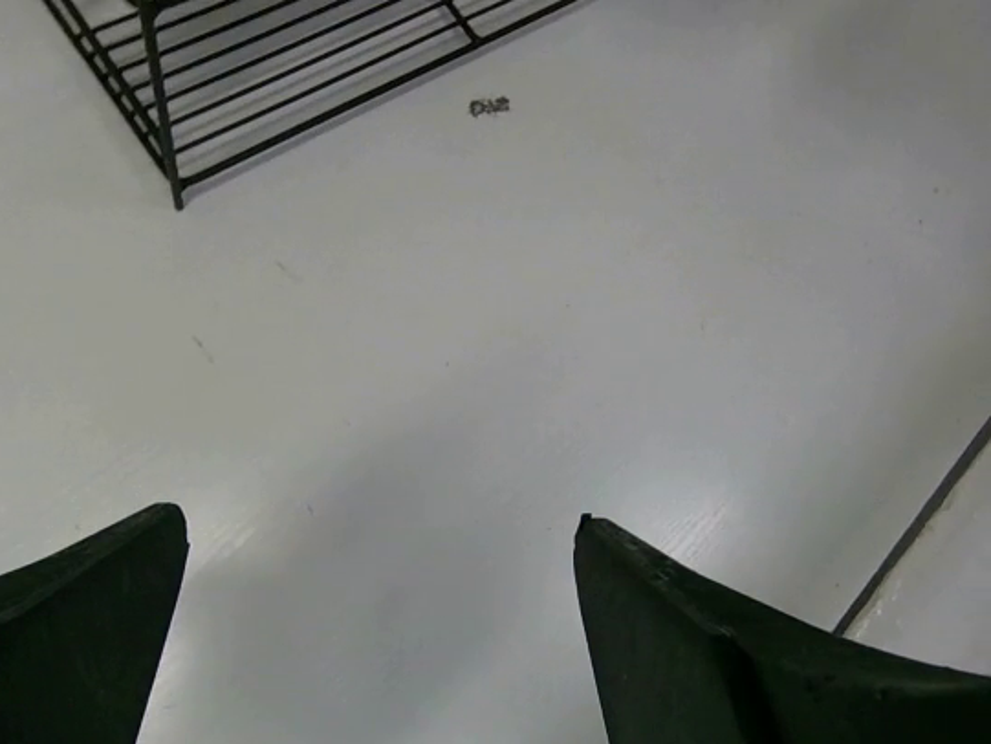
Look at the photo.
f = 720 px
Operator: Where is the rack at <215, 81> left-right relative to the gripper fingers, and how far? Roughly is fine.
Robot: It comes to 106 millimetres left.
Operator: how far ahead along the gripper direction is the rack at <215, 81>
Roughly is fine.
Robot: 341 millimetres ahead.
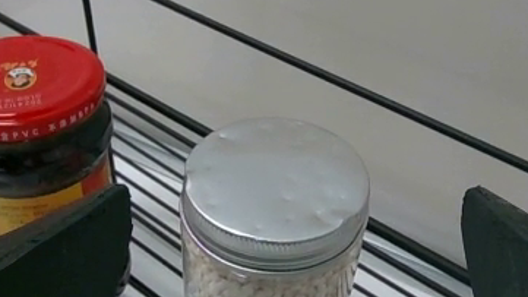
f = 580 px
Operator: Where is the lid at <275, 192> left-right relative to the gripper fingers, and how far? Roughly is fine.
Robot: It comes to 6 millimetres left.
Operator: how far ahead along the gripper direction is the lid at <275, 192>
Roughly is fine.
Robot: 13 millimetres ahead.
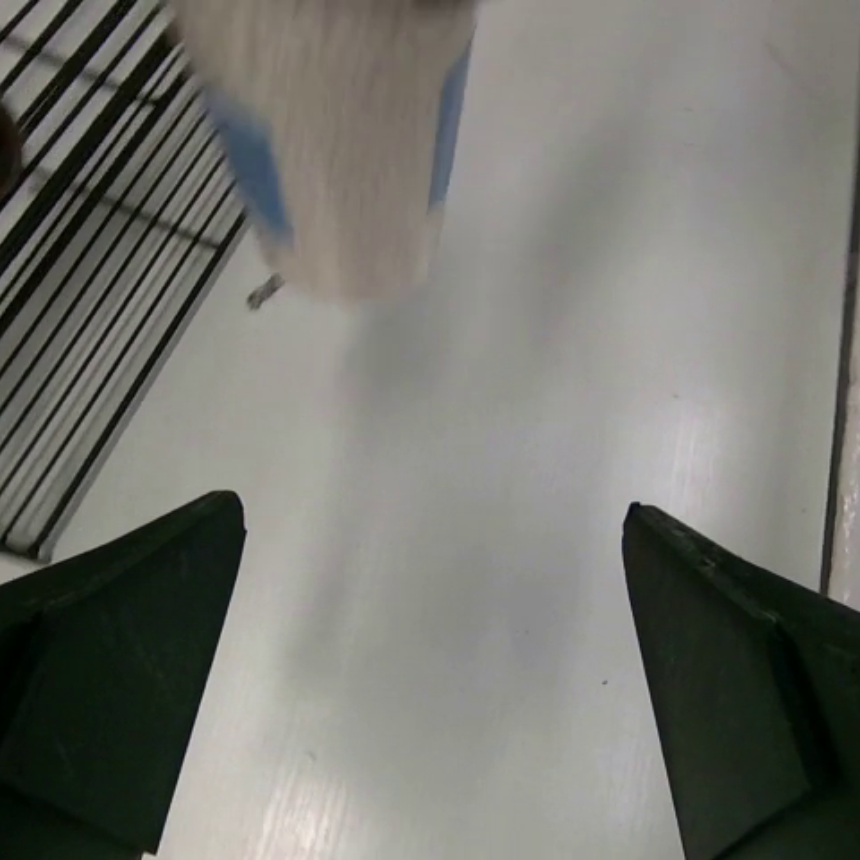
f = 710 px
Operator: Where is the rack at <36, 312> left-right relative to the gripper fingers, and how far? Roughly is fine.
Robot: It comes to 254 millimetres left.
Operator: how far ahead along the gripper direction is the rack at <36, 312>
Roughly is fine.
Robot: 247 millimetres ahead.
